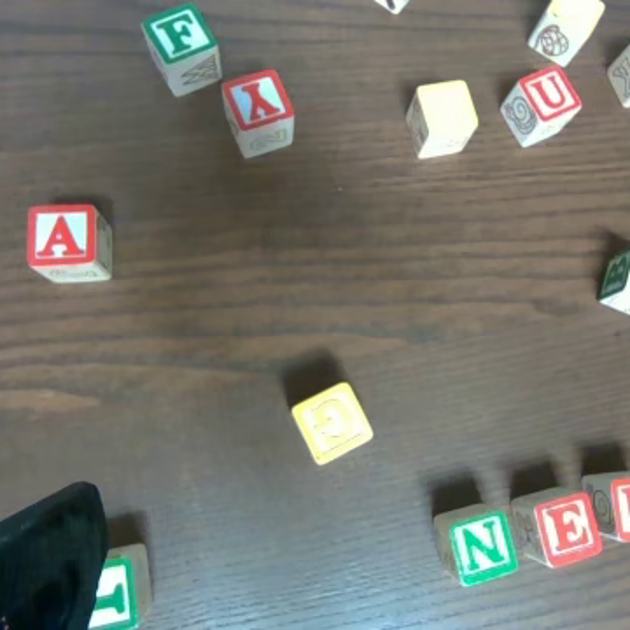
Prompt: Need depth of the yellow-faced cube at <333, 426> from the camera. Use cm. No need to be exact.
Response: roughly 27 cm

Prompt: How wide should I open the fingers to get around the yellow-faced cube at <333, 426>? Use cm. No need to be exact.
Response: roughly 3 cm

